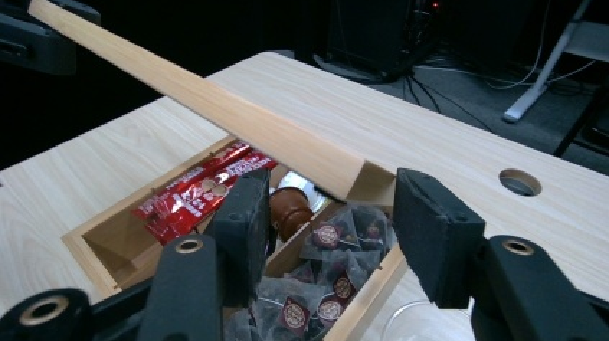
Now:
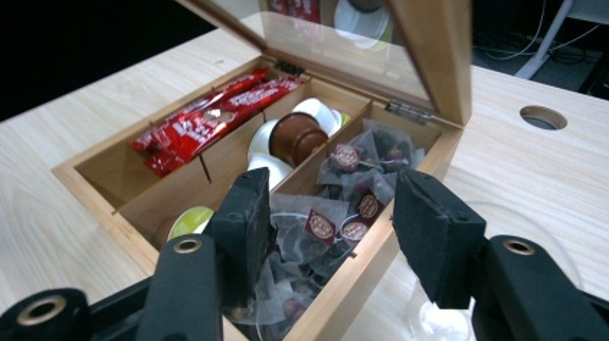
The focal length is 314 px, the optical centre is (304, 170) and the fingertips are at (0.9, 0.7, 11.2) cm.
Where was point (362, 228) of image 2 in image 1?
[336, 307]
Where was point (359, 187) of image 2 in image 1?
[336, 268]
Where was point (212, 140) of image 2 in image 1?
[207, 214]
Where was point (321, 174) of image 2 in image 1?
[305, 247]
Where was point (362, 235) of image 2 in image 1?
[337, 313]
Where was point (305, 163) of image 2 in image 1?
[291, 240]
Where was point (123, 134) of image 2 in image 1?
[126, 201]
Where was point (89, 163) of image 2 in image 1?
[95, 230]
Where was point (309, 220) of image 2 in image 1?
[284, 309]
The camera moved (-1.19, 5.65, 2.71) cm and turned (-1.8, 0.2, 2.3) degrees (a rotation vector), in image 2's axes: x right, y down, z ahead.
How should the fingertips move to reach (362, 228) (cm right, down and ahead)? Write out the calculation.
In image 1: (336, 307)
Lens distortion: small
With the camera's turn undone = (336, 307) rotated by (1.8, -0.2, -2.3) degrees = (340, 294)
Disparity in y = 294 − 228 = 66 px
Pixels from centre = 294 − 170 = 124 px
Depth = (focal length × move down − pixels from centre × move ahead) / disparity = (314 × 5.65 − 124 × 2.71) / 66 = (1774.1 − 336.04) / 66 = 1438.06 / 66 = 21.8 cm
Right of the camera = (x − centre x) × depth / focal length = (362 − 304) × 21.8 / 314 = 4.0 cm
Down from the camera = (y − centre y) × depth / focal length = (228 − 170) × 21.8 / 314 = 4.0 cm
From the fingertips = (right, down, depth) − fingertips = (4.0, 4.0, 21.8) − (0.9, 0.7, 11.2) = (3.1, 3.3, 10.6) cm
If I closed now, would that point be between the fingertips? no
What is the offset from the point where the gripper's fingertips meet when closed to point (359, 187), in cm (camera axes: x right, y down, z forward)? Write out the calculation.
In image 1: (336, 268)
Lens distortion: small
With the camera's turn undone = (336, 268) rotated by (1.8, -0.2, -2.3) degrees = (338, 256)
Disparity in y = 256 − 187 = 69 px
Pixels from centre = 256 − 170 = 86 px
Depth = (focal length × move down − pixels from centre × move ahead) / disparity = (314 × 5.65 − 86 × 2.71) / 69 = (1774.1 − 233.06) / 69 = 1541.04 / 69 = 22.3 cm
Right of the camera = (x − centre x) × depth / focal length = (359 − 304) × 22.3 / 314 = 3.9 cm
Down from the camera = (y − centre y) × depth / focal length = (187 − 170) × 22.3 / 314 = 1.2 cm
From the fingertips = (right, down, depth) − fingertips = (3.9, 1.2, 22.3) − (0.9, 0.7, 11.2) = (3.0, 0.5, 11.1) cm
If I closed now, would that point be between the fingertips? no
